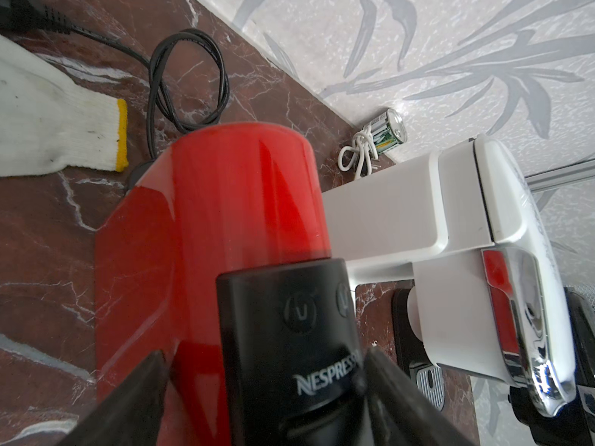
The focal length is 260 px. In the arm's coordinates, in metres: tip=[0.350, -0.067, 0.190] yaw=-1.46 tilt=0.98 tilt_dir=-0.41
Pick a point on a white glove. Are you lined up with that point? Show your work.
White glove: at (1, 122)
Going straight down, the gripper lands at: (265, 361)
Offset right in the picture ≈ -0.130 m
Offset up in the picture ≈ 0.146 m
Picture right, in the arm's axes = (cos(yaw), sin(yaw)) = (cos(-1.46), sin(-1.46)) = (0.111, -0.994)
Picture up, in the arm's axes = (-sin(yaw), cos(yaw)) = (0.994, 0.111)
Move = offset right × picture right + offset up × picture up = -0.130 × (0.111, -0.994) + 0.146 × (0.994, 0.111) = (0.131, 0.145) m
Target = tip + move = (0.350, -0.067) + (0.131, 0.145) = (0.481, 0.078) m
Length of the move = √(0.131² + 0.145²) = 0.195 m
Lined up (within 0.02 m)? 0.195 ≥ 0.02, so no
